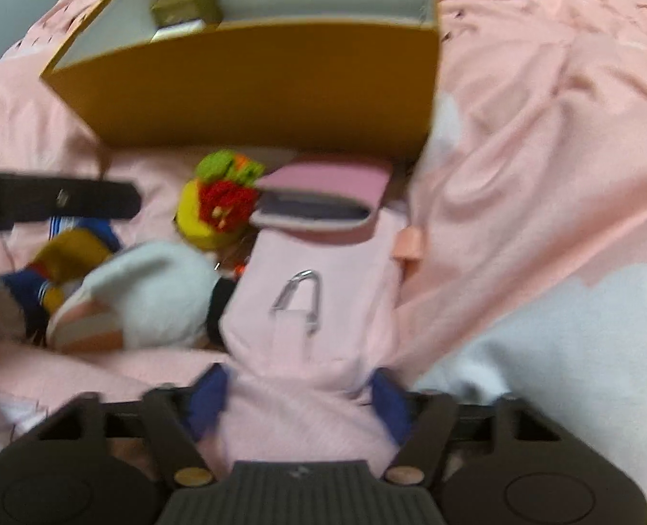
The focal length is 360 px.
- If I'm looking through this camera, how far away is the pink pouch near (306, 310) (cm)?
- Maybe 16.2 centimetres.
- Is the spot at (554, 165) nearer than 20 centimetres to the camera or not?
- Yes.
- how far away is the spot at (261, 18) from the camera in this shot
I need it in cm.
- Close to 33.9 centimetres.
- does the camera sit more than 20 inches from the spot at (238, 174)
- No.
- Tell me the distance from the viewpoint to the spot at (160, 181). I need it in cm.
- It's roughly 26.5 centimetres from the lens.
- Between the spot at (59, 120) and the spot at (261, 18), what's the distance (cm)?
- Just about 24.6 centimetres.
